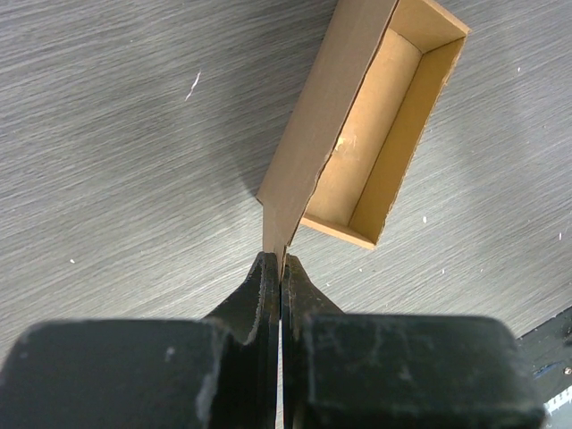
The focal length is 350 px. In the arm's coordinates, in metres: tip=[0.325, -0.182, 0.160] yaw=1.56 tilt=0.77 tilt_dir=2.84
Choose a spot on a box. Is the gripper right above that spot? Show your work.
Box: at (388, 54)
Where the gripper would land: (233, 214)
Gap right in the picture ≈ 0.131 m
Gap up in the picture ≈ 0.132 m
Picture right, in the arm's axes = (cos(yaw), sin(yaw)) = (cos(1.56), sin(1.56)) = (0.011, 1.000)
Picture up, in the arm's axes = (-sin(yaw), cos(yaw)) = (-1.000, 0.011)
Move = gap right × picture right + gap up × picture up = 0.131 × (0.011, 1.000) + 0.132 × (-1.000, 0.011) = (-0.131, 0.132) m
Target = tip + move = (0.325, -0.182) + (-0.131, 0.132) = (0.194, -0.050) m
Distance to move = √((-0.131)² + 0.132²) = 0.186 m
Lined up (within 0.02 m)? 0.186 ≥ 0.02, so no
